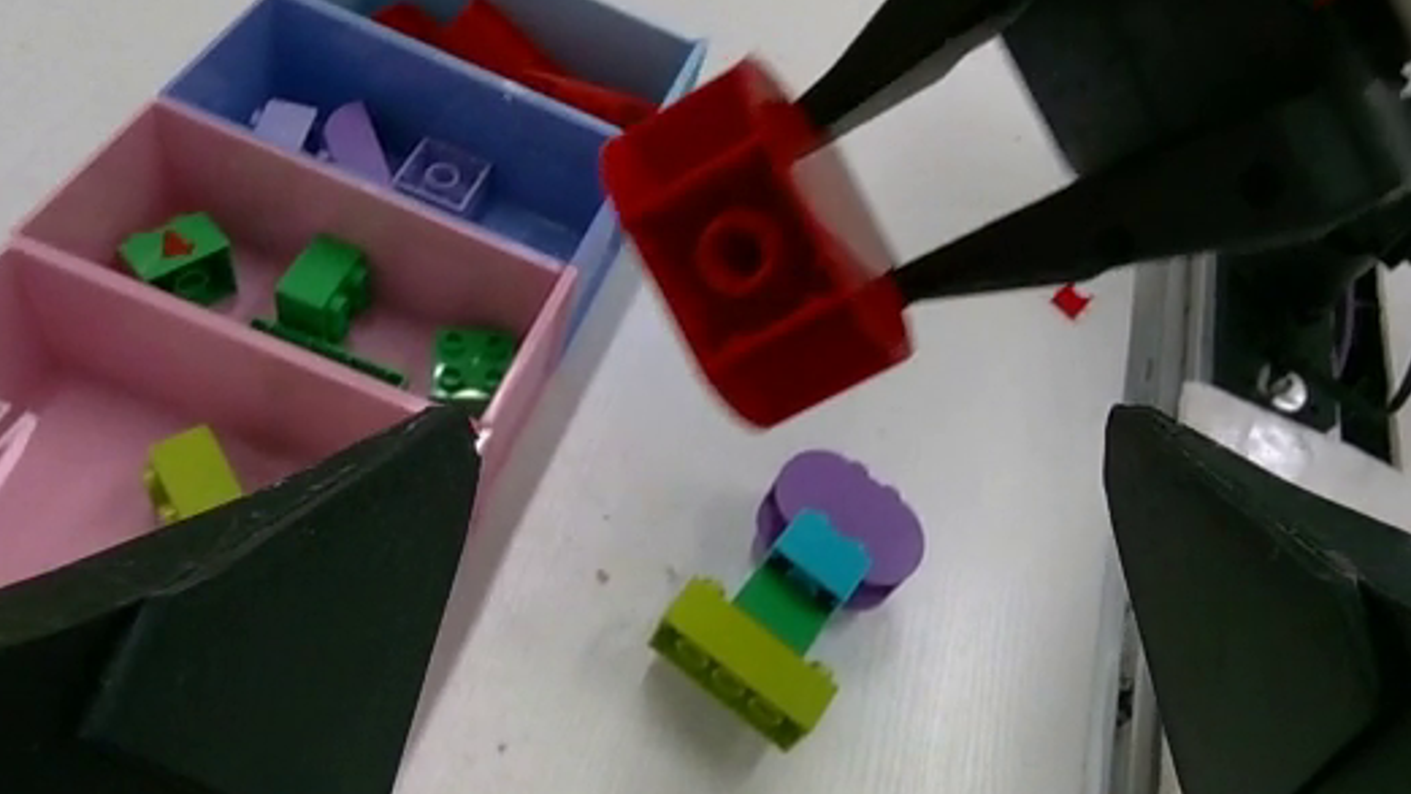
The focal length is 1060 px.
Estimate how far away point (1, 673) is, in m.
0.07
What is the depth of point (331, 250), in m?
0.41
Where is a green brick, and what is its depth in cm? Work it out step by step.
Pixel: (781, 692)
Endpoints: (673, 606), (815, 719)
Span in the image = √((815 - 673)² + (719 - 606)²) = 181 px
True span ≈ 6.1 cm
Depth = focal length × true span / span in the image = 1060 × 6.1 / 181 = 35.7 cm
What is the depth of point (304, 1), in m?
0.43
